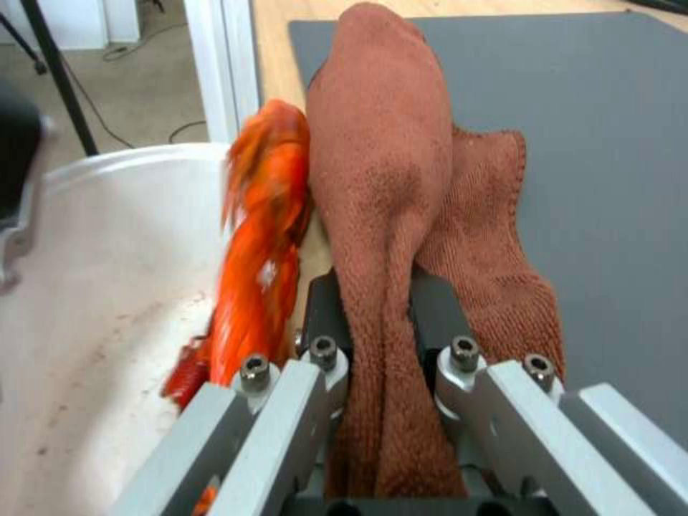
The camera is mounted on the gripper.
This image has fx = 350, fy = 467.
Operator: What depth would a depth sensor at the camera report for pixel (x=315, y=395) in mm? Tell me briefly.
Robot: Depth: 79 mm.
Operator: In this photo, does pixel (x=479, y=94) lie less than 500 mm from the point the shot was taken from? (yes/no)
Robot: yes
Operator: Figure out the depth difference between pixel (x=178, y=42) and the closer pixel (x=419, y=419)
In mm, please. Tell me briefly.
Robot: Around 2202 mm deeper.
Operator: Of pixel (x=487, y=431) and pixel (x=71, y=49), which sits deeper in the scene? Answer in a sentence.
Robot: That's pixel (x=71, y=49).
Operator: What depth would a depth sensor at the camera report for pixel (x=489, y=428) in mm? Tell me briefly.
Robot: 78 mm or so.
